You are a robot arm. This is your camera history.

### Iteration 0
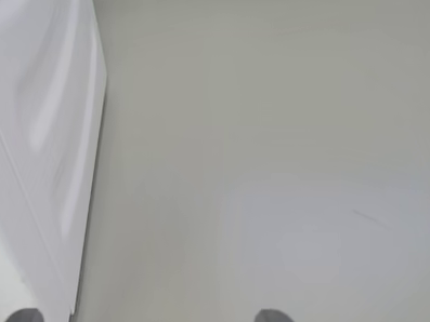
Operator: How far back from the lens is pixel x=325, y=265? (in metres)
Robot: Estimated at 0.478 meters.

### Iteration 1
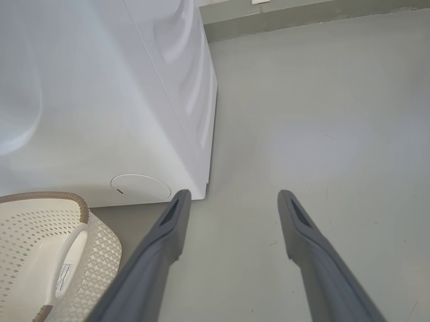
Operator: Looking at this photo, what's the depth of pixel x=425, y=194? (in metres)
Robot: Estimated at 0.345 meters.
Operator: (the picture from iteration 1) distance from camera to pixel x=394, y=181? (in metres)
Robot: About 0.372 meters.

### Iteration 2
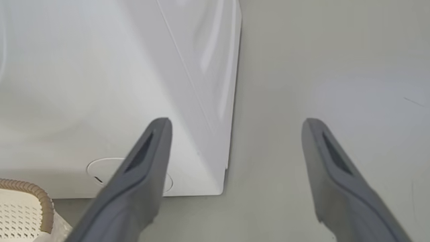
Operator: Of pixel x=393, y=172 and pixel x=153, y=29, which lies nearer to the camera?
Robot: The nearer one is pixel x=153, y=29.
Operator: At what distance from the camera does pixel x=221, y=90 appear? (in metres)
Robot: Roughly 0.458 meters from the viewpoint.
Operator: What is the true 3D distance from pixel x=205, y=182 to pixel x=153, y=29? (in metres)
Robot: Estimated: 0.214 meters.
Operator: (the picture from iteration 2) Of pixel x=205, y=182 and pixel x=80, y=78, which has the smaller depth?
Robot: Pixel x=80, y=78 is nearer the lens.
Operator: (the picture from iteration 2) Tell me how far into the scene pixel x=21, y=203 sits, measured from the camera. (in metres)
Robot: The camera is 0.426 meters from pixel x=21, y=203.
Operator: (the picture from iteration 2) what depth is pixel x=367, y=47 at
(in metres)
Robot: 0.542 meters from the camera.
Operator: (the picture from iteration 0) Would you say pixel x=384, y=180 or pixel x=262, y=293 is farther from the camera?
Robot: Pixel x=384, y=180 lies farther out.
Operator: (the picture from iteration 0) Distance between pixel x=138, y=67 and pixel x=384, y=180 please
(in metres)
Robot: They're about 0.341 meters apart.
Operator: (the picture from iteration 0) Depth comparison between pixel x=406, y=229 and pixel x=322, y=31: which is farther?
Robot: That's pixel x=322, y=31.
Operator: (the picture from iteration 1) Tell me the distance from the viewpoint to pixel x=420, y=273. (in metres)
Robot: About 0.288 meters.
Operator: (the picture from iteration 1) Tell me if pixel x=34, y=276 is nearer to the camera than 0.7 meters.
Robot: yes
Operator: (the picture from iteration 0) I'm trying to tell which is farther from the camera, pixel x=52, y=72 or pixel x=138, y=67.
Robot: Pixel x=138, y=67 is the farther one.
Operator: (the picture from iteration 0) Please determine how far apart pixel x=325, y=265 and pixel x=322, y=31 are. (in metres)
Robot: My estimate is 0.366 meters.
